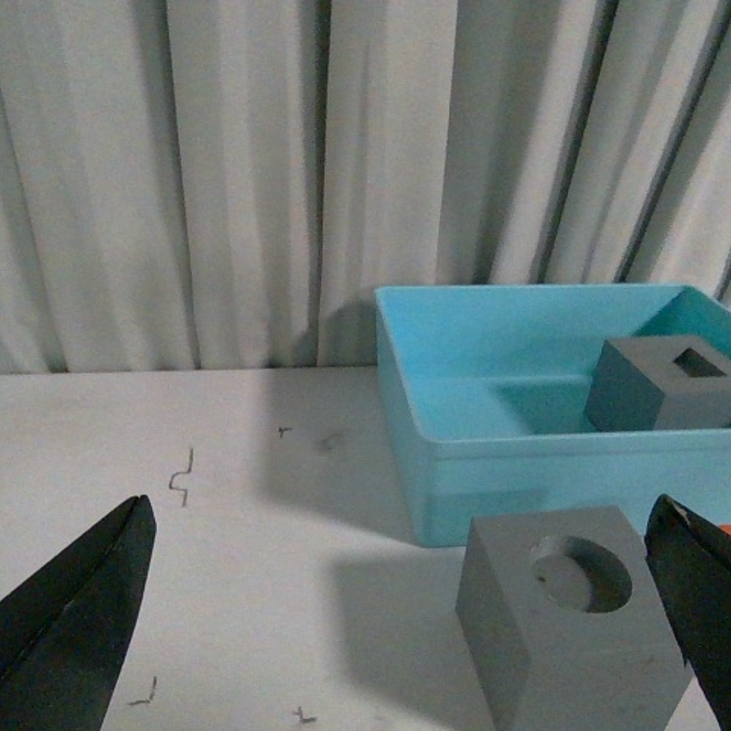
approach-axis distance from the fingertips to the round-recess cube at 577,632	103 mm.
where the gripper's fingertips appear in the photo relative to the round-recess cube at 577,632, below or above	Above.
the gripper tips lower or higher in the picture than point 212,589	Higher.
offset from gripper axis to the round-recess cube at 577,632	104 mm to the right and 172 mm down.
